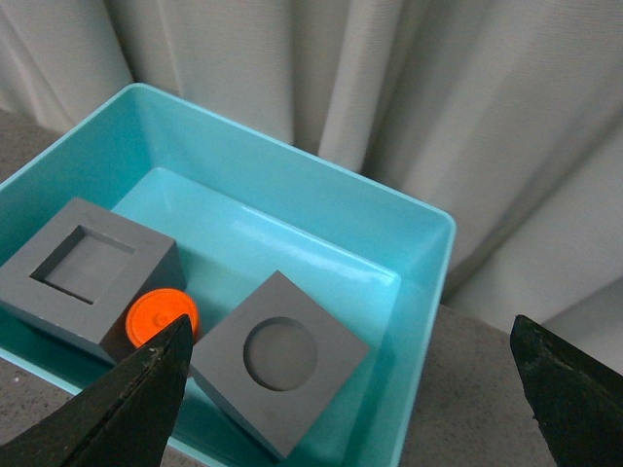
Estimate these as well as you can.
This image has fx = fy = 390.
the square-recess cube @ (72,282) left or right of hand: left
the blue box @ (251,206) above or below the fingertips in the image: above
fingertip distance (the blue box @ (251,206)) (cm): 32
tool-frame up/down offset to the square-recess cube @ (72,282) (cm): 9 down
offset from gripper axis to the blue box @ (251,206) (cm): 7 left; 11 down
